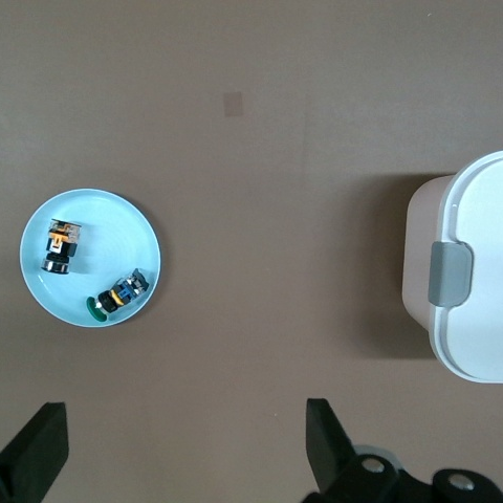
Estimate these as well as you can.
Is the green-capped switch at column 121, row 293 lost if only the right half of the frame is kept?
yes

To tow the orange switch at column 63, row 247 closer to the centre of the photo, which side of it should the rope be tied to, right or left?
right

